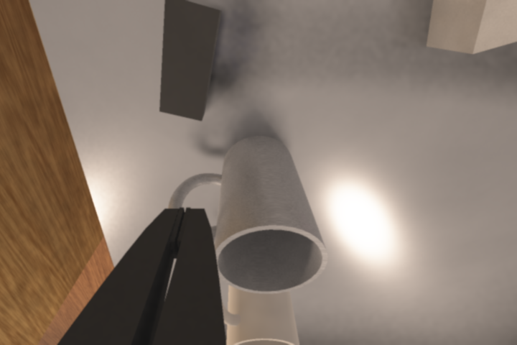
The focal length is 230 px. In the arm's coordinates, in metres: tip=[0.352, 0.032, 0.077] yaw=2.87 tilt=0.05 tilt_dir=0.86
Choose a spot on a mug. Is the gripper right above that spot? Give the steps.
Mug: at (258, 205)
Spot straight below the gripper: (208, 131)
Offset right in the picture ~ 0.037 m
Offset up in the picture ~ -0.004 m
Picture right, in the arm's axes = (cos(yaw), sin(yaw)) = (cos(2.87), sin(2.87)) = (-0.963, 0.268)
Picture up, in the arm's axes = (-sin(yaw), cos(yaw)) = (-0.268, -0.963)
Move = offset right * picture right + offset up * picture up = 0.037 * (-0.963, 0.268) + (-0.004) * (-0.268, -0.963) = (-0.035, 0.014) m
Goal = tip + move = (0.352, 0.032) + (-0.035, 0.014) = (0.317, 0.046) m
Length of the move = sqrt((-0.035)**2 + 0.014**2) = 0.038 m
Lined up (within 0.02 m)? 0.038 >= 0.02, so no
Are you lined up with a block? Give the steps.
Block: at (187, 57)
Spot straight below the gripper: (208, 131)
Offset right in the picture ~ -0.008 m
Offset up in the picture ~ 0.060 m
Picture right, in the arm's axes = (cos(yaw), sin(yaw)) = (cos(2.87), sin(2.87)) = (-0.963, 0.268)
Picture up, in the arm's axes = (-sin(yaw), cos(yaw)) = (-0.268, -0.963)
Move = offset right * picture right + offset up * picture up = -0.008 * (-0.963, 0.268) + 0.060 * (-0.268, -0.963) = (-0.008, -0.060) m
Goal = tip + move = (0.352, 0.032) + (-0.008, -0.060) = (0.344, -0.028) m
Length of the move = sqrt((-0.008)**2 + (-0.060)**2) = 0.061 m
Lined up (within 0.02 m)? 0.061 >= 0.02, so no
